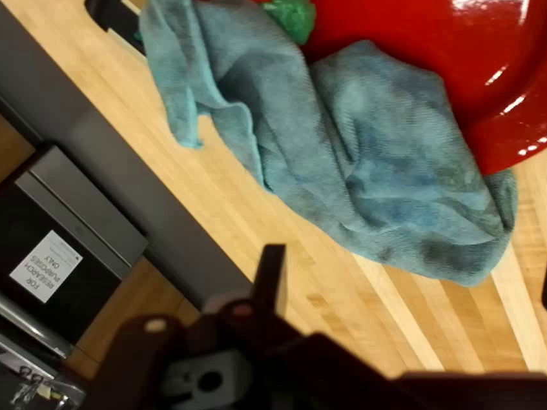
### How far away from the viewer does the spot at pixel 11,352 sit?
224.3cm

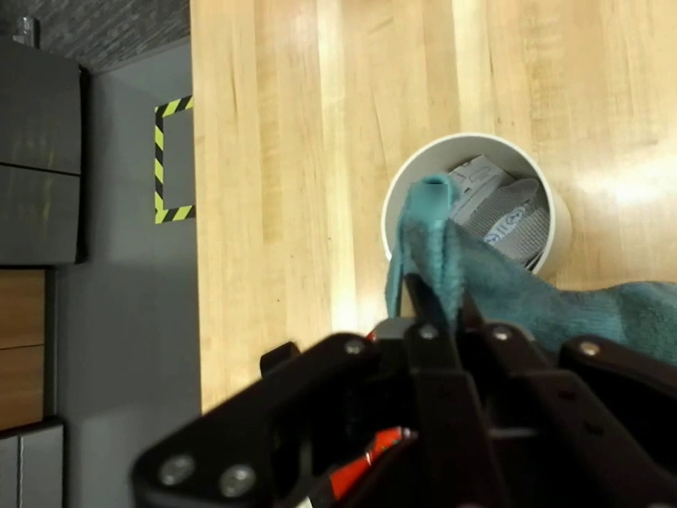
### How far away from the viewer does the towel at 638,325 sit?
17.4cm

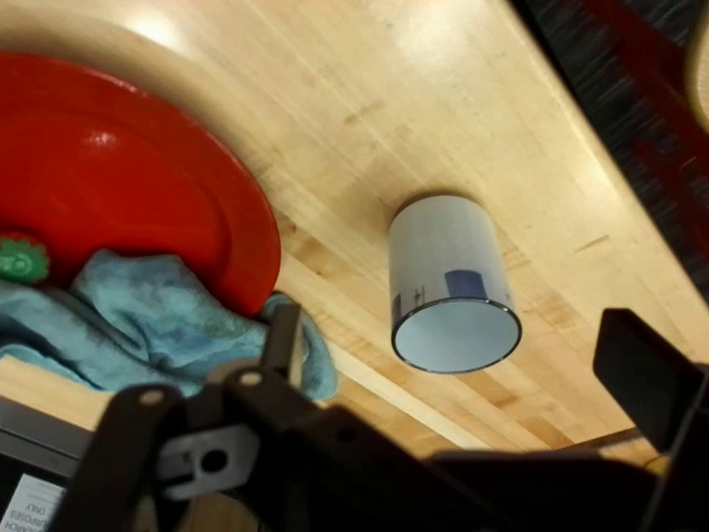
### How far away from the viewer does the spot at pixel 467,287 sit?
28.8cm

